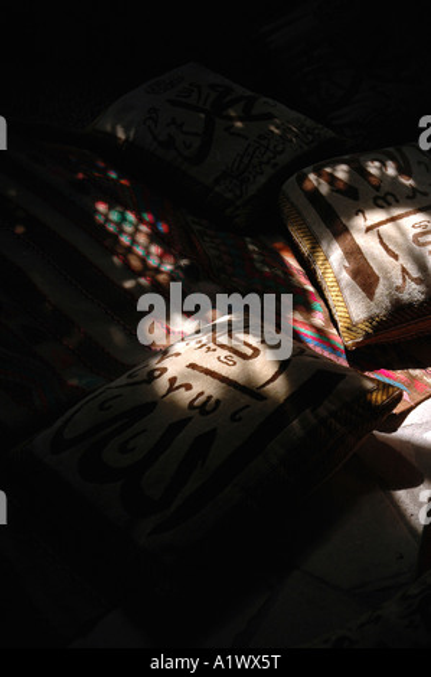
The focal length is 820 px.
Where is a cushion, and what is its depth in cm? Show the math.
Pixel: (201, 445)
Opposite edges: (36, 497), (394, 388)
Size in pixels = sqrt((394 - 36)^2 + (497 - 388)^2) = 374 px
Actual size ≈ 50.0 cm
Distance from the camera = focal length * actual size / size in pixels = 820 * 50.0 / 374 = 109.6 cm
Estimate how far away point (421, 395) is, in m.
1.372
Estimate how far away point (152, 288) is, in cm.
152.8
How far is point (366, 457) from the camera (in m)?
1.231
